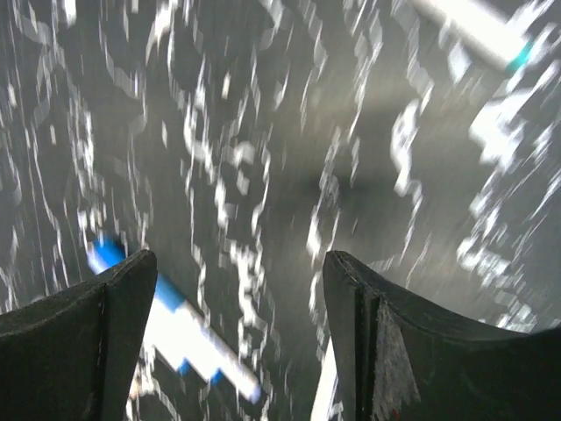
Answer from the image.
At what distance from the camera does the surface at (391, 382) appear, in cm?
7.7 centimeters

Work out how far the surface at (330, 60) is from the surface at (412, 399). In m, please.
0.218 meters

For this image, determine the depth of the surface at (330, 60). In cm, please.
24.4 centimeters

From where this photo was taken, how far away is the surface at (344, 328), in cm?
11.5 centimeters

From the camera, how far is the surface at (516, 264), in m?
0.245 meters

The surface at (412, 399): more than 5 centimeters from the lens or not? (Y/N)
Y

